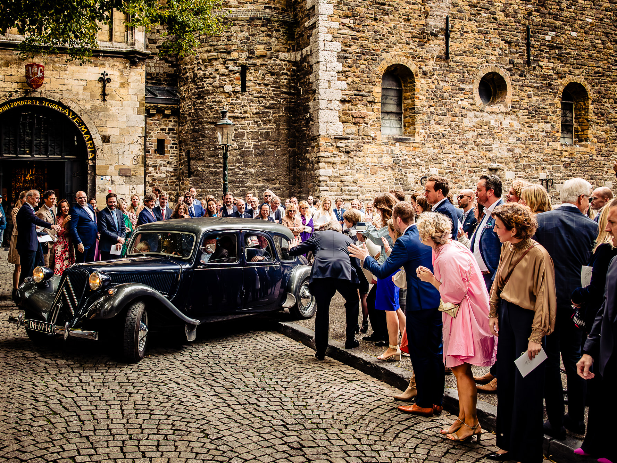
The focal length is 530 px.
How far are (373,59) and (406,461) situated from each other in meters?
13.9

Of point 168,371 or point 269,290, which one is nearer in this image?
point 168,371

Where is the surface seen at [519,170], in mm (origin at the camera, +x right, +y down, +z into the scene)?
(7051, -2032, 17816)

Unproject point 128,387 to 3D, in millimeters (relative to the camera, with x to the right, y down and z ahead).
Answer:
(-1658, 1437, 4799)

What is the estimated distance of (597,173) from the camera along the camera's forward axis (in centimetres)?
1903

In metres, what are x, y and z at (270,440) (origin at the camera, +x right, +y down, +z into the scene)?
(-0.27, 1.51, 3.79)

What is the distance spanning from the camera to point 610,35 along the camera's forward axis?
750 inches

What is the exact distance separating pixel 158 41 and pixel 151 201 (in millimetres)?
9953

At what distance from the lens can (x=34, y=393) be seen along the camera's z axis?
455 centimetres

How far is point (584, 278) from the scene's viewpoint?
3861 millimetres

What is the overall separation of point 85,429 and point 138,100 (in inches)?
520

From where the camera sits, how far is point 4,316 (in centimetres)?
772

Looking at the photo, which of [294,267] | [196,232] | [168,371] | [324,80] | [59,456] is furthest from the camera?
[324,80]

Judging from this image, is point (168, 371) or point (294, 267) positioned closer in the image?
point (168, 371)

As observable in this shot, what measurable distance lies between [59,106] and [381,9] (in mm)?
9810

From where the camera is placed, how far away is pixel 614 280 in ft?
10.1

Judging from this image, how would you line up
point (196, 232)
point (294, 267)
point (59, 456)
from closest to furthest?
point (59, 456), point (196, 232), point (294, 267)

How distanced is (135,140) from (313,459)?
536 inches

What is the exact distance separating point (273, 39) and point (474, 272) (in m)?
14.0

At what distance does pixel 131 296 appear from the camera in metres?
5.53

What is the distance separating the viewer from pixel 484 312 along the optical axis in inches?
155

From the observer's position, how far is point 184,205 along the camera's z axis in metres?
9.62
